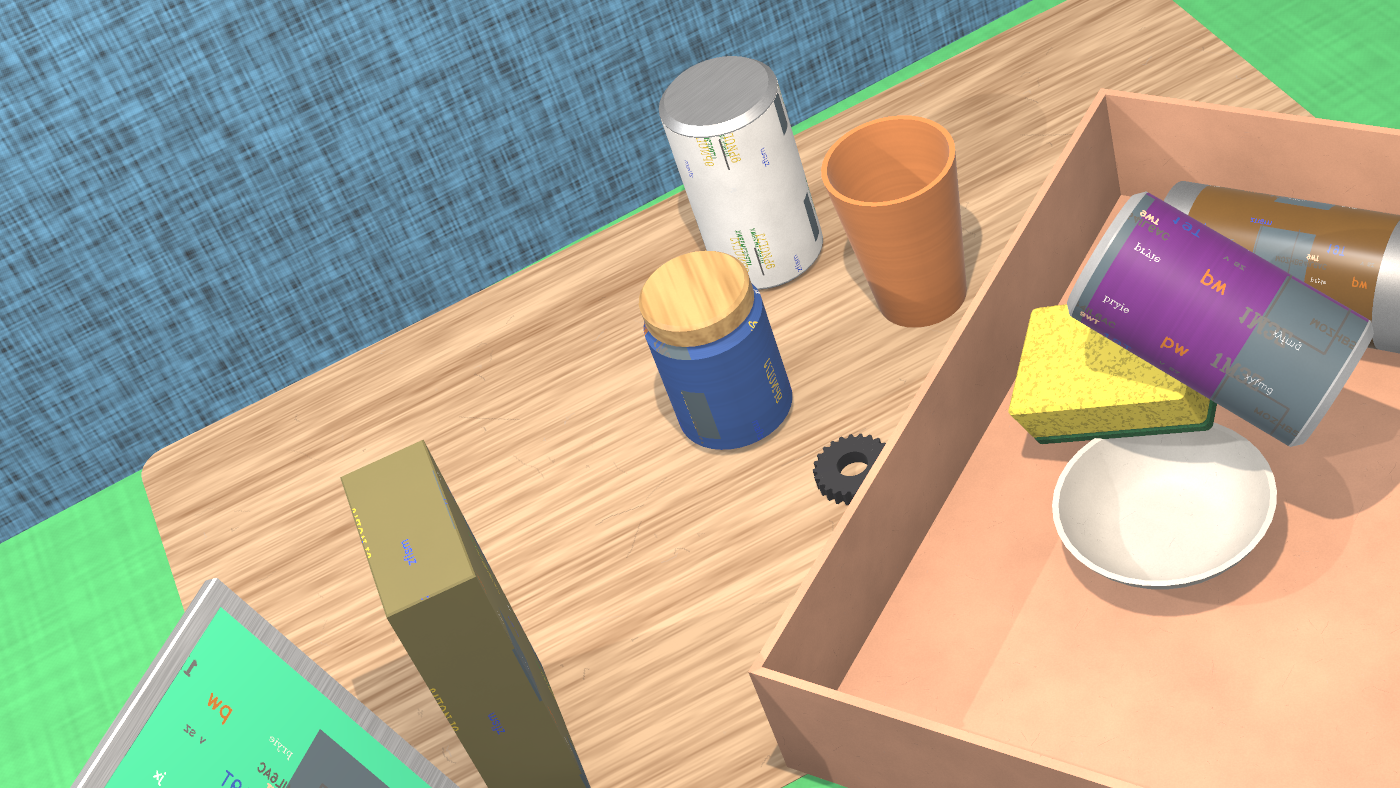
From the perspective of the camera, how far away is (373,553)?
879mm

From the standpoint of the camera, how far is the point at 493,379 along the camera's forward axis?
1.193 meters

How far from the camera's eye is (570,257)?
1.250 meters

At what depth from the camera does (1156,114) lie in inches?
43.36

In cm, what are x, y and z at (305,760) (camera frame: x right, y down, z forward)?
(-16.5, 15.3, 87.3)

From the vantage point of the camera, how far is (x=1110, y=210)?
1150 millimetres

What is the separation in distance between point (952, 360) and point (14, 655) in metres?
0.538

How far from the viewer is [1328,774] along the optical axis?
2.897ft

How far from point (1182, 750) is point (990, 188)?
0.398 metres

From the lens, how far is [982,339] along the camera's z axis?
40.87 inches

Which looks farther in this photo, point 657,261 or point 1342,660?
point 657,261

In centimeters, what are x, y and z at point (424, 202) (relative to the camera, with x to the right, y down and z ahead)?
(-19.5, -13.5, 147.5)

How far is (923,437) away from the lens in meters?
1.002

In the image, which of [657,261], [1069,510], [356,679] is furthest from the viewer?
[657,261]

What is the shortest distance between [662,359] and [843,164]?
14.7cm

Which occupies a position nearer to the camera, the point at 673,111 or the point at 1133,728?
the point at 1133,728

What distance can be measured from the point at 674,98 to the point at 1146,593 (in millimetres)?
369
